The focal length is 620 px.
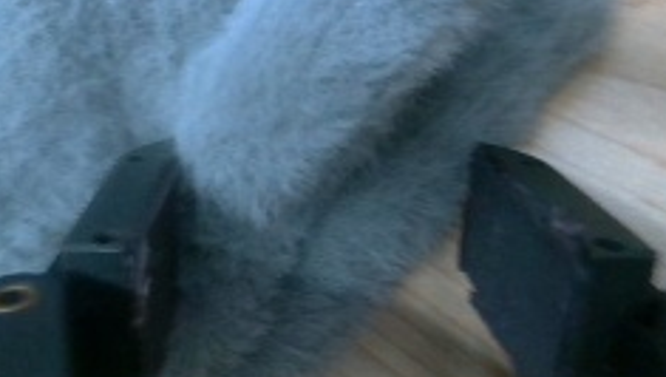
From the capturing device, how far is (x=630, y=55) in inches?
4.66

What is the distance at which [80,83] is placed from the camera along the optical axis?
3.78 inches

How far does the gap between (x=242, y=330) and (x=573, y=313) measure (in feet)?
0.158

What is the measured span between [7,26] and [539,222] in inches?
3.33

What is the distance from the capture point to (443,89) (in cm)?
10.1

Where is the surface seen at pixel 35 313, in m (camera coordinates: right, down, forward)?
(-0.031, 0.013, 0.061)

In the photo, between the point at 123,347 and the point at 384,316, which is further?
the point at 384,316

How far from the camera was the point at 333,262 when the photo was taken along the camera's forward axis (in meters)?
0.099

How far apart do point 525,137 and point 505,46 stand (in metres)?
0.015

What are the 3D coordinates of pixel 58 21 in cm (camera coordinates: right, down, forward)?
(-4.5, -2.7, 9.5)

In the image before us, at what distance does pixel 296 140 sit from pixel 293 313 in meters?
0.028

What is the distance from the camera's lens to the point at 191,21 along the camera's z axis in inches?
3.77

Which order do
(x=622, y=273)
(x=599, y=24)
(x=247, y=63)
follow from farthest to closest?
(x=599, y=24), (x=247, y=63), (x=622, y=273)

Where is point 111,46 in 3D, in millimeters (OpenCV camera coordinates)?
(-36, -23, 96)

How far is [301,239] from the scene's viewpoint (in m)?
0.098

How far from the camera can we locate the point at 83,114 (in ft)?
0.316

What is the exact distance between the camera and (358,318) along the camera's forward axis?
9.9 cm

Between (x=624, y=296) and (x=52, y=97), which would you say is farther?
(x=52, y=97)

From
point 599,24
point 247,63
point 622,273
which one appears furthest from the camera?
point 599,24

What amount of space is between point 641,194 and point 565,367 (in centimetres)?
5.0

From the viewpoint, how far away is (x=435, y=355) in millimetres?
109

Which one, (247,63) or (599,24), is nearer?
(247,63)
